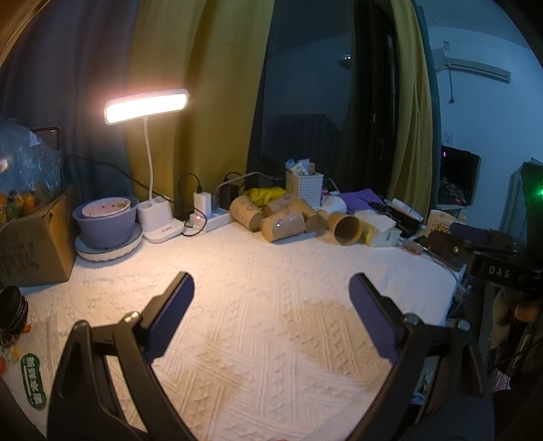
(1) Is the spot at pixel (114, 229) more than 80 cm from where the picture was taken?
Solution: no
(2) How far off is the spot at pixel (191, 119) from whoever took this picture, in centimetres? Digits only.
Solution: 45.1
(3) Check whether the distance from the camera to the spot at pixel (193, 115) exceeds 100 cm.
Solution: no
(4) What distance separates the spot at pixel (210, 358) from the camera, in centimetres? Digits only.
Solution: 19.0
